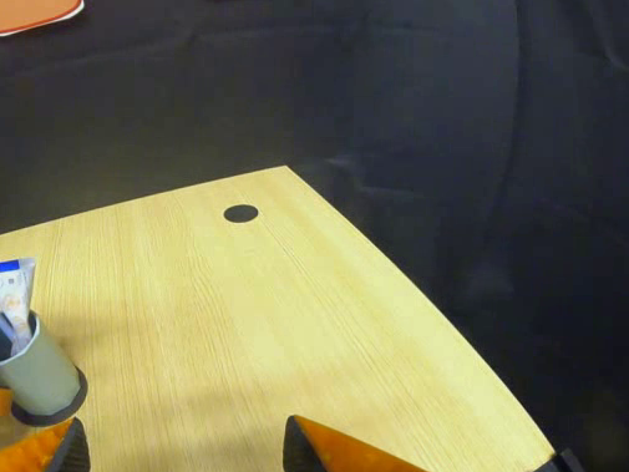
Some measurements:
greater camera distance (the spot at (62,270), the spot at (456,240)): the spot at (456,240)
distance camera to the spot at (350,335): 397 mm
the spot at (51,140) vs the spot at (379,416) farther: the spot at (51,140)
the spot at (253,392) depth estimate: 333 mm
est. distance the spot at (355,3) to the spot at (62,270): 641 mm
